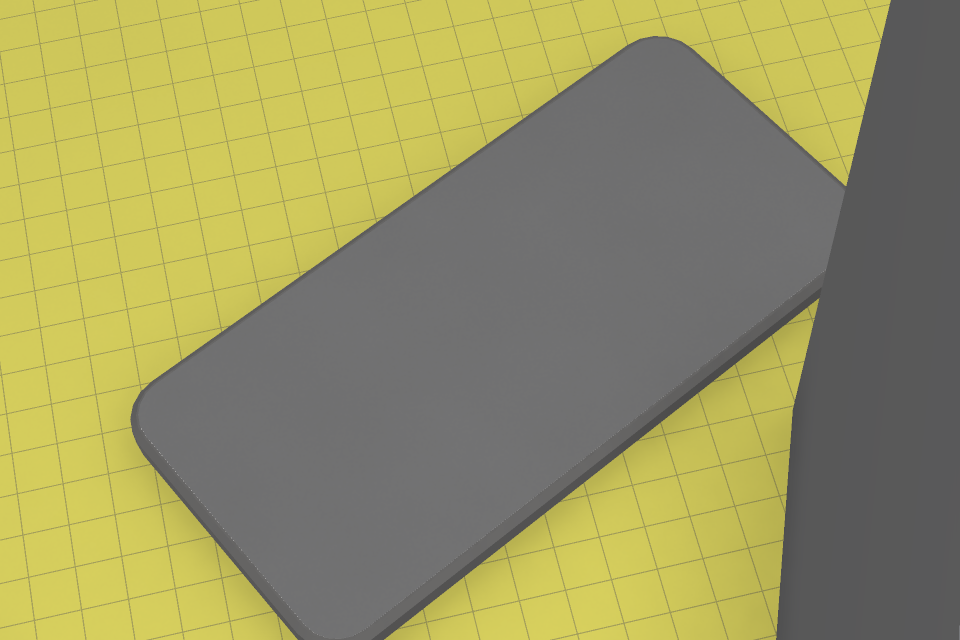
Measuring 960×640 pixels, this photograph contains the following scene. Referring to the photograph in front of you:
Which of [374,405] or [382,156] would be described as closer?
[374,405]

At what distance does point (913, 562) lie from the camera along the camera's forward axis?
0.725 ft

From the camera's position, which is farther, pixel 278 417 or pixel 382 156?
pixel 382 156

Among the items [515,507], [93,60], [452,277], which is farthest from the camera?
[93,60]

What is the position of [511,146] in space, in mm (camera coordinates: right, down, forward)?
(7, -40, 467)

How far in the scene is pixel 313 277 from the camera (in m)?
0.451

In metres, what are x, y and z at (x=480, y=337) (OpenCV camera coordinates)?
(0.000, 0.004, 0.443)

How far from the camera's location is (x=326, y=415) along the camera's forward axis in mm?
435

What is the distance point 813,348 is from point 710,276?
2.07 inches

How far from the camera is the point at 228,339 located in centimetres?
44.4

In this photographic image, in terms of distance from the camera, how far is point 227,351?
443mm

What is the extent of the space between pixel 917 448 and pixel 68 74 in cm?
31.0

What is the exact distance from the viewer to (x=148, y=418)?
1.428 ft

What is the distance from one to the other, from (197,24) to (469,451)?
137 mm

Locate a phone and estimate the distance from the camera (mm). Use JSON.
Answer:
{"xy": [492, 341], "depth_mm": 442}

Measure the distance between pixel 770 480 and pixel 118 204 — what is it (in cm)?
16.2

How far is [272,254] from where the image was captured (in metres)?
0.464

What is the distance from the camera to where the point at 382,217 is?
18.44 inches
